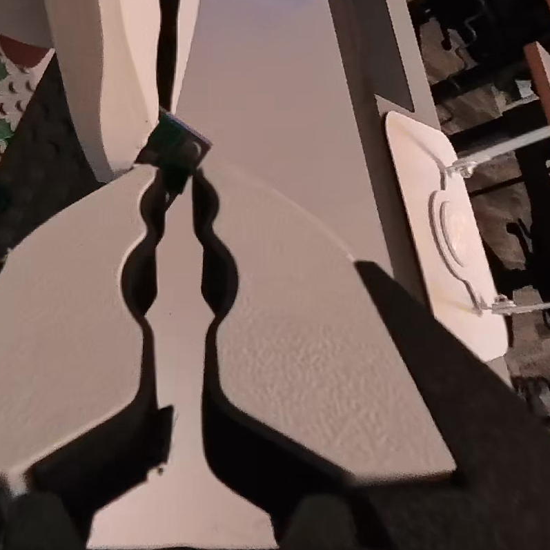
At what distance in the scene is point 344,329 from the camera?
87 millimetres

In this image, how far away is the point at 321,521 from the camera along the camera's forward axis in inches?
2.51

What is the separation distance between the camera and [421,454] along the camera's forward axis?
72 mm

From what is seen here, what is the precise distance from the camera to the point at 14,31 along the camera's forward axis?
0.386 ft

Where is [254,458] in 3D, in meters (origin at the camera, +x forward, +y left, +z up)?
(0.074, 0.003, -0.022)

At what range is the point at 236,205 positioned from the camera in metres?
0.11

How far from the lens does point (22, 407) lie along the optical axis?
6.9cm

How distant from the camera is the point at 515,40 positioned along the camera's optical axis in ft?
5.88

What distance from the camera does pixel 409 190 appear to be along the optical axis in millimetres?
497

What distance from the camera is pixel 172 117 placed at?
0.14 metres
